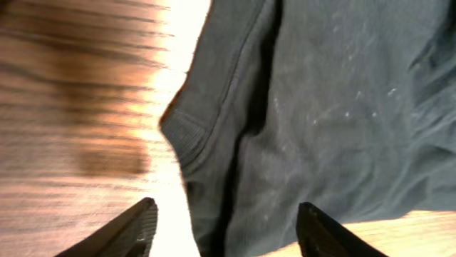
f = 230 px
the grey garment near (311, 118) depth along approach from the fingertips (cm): 6
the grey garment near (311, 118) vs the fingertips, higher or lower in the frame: higher
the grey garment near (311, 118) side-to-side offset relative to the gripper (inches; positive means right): +2
